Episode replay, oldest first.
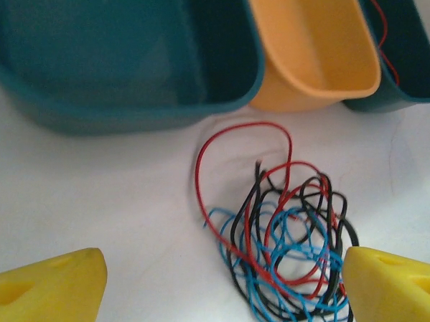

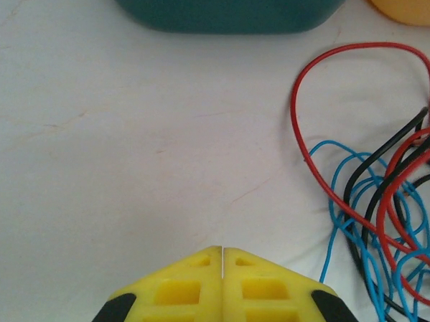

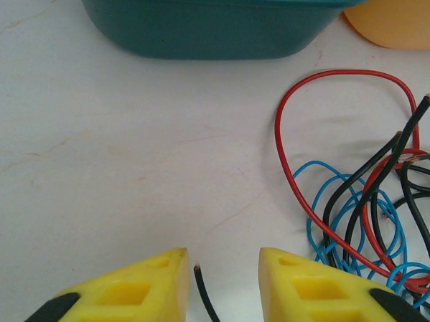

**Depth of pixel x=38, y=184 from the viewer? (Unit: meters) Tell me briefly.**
Roughly 0.134 meters from the viewpoint.

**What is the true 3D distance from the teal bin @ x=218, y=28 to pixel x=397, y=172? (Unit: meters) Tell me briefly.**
0.142 meters or so.

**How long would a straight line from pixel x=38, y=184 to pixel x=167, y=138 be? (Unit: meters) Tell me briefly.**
Estimated: 0.065 meters.

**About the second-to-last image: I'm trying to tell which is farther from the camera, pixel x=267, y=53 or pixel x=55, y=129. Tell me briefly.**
Pixel x=267, y=53 is farther.

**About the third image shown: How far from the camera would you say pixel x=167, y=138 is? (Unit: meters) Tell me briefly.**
I'd say 0.152 meters.

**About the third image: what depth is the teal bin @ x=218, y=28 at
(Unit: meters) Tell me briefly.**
The teal bin @ x=218, y=28 sits about 0.128 meters away.

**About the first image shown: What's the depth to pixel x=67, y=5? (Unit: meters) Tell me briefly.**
Roughly 0.198 meters from the viewpoint.

